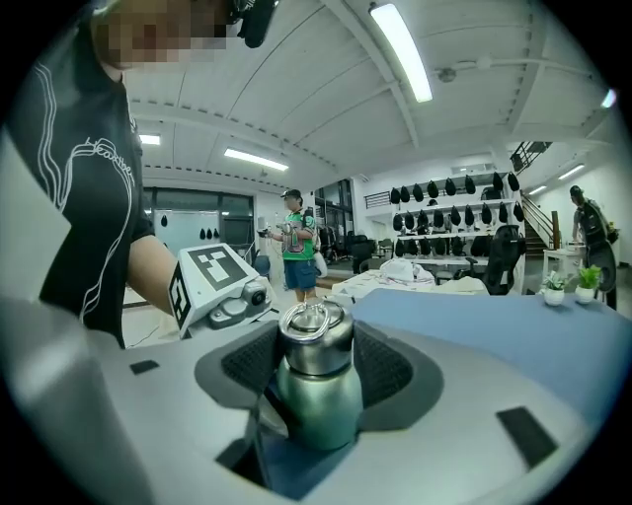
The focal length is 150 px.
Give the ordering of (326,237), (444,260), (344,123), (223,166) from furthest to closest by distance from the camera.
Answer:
1. (326,237)
2. (223,166)
3. (344,123)
4. (444,260)

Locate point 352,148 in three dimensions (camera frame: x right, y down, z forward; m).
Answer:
(0.740, -2.036, 2.593)

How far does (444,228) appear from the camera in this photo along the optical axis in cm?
171.2

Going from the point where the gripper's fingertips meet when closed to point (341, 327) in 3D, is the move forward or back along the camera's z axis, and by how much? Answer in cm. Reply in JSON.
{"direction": "back", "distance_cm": 2.1}

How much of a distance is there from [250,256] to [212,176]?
7.687 ft

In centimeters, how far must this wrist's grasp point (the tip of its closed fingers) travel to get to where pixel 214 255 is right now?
11.5

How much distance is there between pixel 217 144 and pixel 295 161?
5.245ft

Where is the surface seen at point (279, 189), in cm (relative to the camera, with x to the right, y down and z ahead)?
(-108.9, -187.7, 437.9)

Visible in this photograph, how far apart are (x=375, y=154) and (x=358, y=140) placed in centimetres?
66.5

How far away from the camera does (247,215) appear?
158.81 inches

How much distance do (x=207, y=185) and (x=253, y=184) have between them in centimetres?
120.3

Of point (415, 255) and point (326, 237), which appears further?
point (326, 237)

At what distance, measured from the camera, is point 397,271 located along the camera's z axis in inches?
41.09

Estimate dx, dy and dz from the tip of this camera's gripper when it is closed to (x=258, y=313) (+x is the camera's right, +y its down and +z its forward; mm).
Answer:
(-56, 17, 45)

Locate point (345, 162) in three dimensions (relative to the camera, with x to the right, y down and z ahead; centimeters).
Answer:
(70.1, -205.1, 314.0)

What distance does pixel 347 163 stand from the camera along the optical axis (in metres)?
3.217

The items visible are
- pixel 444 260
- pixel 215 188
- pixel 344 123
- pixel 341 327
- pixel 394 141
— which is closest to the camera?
pixel 341 327

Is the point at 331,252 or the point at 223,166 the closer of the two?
the point at 223,166

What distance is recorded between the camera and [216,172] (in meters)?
2.895

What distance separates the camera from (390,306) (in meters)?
0.389

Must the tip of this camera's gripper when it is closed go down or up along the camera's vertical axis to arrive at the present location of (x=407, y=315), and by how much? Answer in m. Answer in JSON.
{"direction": "down", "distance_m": 0.112}

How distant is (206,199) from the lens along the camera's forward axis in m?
3.253

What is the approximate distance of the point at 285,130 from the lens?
2.003m

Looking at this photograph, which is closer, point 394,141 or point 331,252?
point 394,141

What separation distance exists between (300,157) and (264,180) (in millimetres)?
1661

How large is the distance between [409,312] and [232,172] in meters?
4.066

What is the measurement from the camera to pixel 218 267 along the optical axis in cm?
13.3
